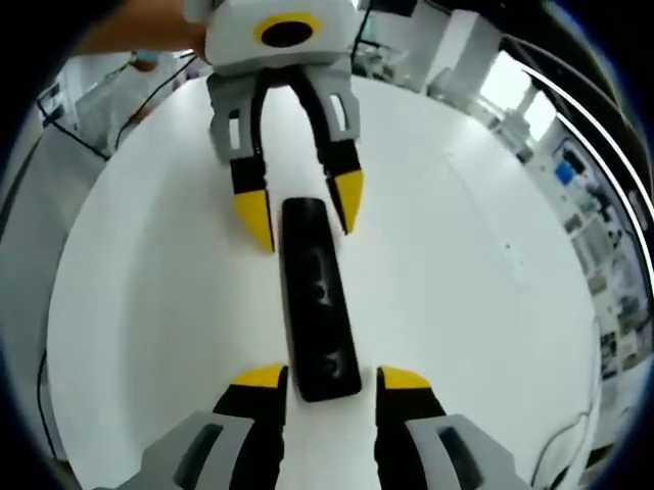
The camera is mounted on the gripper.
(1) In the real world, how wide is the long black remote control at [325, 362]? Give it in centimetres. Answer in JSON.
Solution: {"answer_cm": 4.0}
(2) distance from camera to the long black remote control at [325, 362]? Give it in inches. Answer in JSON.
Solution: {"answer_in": 4.5}
